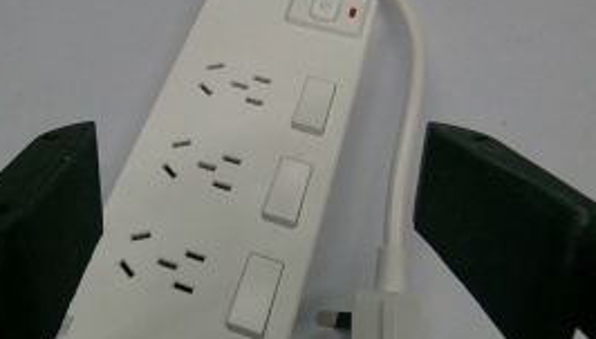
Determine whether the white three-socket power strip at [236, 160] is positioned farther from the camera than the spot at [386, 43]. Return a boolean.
false
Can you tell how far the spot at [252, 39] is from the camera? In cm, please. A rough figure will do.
~24 cm
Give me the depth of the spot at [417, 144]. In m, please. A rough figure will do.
~0.25 m
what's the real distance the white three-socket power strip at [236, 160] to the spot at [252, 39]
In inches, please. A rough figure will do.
~3 in
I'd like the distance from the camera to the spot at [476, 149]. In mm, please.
~95 mm
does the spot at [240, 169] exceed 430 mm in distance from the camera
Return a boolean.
false
